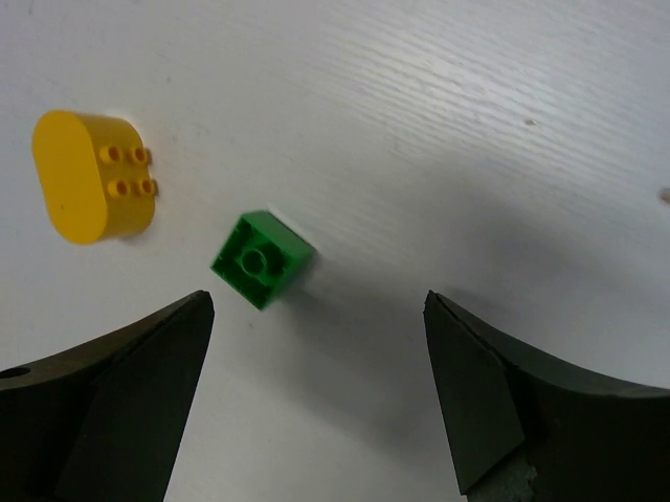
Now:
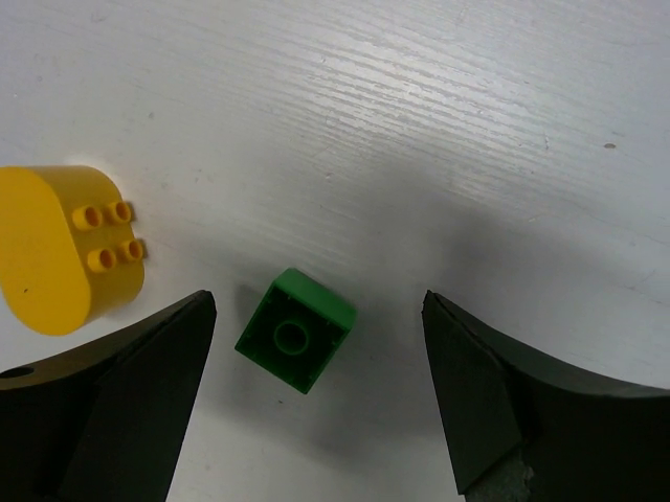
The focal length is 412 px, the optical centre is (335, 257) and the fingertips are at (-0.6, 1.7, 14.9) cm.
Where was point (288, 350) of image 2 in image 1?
[250, 272]
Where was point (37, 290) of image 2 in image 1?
[69, 207]
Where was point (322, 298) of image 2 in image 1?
[282, 234]
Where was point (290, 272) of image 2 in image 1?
[261, 213]
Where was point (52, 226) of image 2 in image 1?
[84, 157]
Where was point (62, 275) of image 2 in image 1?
[88, 197]
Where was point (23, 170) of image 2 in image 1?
[66, 113]
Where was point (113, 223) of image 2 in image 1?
[132, 162]
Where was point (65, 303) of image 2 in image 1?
[88, 220]
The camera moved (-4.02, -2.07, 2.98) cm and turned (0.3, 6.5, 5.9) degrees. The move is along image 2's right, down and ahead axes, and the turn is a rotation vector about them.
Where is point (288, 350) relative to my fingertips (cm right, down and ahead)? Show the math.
Same point in image 1: (250, 272)
Lens distortion: small
Corrected for the turn = (250, 272) rotated by (-0.3, -6.5, -5.9) degrees = (202, 286)
Shift in x = 202 - 288 = -86 px
Pixels from centre = 202 - 335 = -133 px
Depth = (focal length * move right - pixels from centre * move ahead) / shift = (412 * (-4.02) - (-133) * 2.98) / (-86) = (-1656.24 - (-396.34)) / (-86) = -1259.9 / (-86) = 14.7 cm
Right of the camera = (x - centre x) * depth / focal length = (288 - 335) * 14.7 / 412 = -1.7 cm
Down from the camera = (y - centre y) * depth / focal length = (350 - 257) * 14.7 / 412 = 3.3 cm
From the fingertips = (right, down, depth) - fingertips = (-1.7, 3.3, 14.7) - (-0.6, 1.7, 14.9) = (-1.1, 1.6, -0.2) cm
Would the fingertips close on that exact spot? yes
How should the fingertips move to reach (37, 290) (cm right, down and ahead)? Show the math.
Same point in image 1: (69, 207)
Lens distortion: small
Corrected for the turn = (69, 207) rotated by (-0.3, -6.5, -5.9) degrees = (-7, 237)
Shift in y = 237 - 290 = -53 px
Pixels from centre = 237 - 257 = -20 px
Depth = (focal length * move down - pixels from centre * move ahead) / shift = (412 * (-2.07) - (-20) * 2.98) / (-53) = (-852.84 - (-59.6)) / (-53) = -793.24 / (-53) = 15.0 cm
Right of the camera ~ -11.0 cm
Down from the camera ~ 1.2 cm
From the fingertips = (right, down, depth) - fingertips = (-11.0, 1.2, 15.0) - (-0.6, 1.7, 14.9) = (-10.4, -0.5, 0.1) cm
Would the fingertips close on that exact spot? no
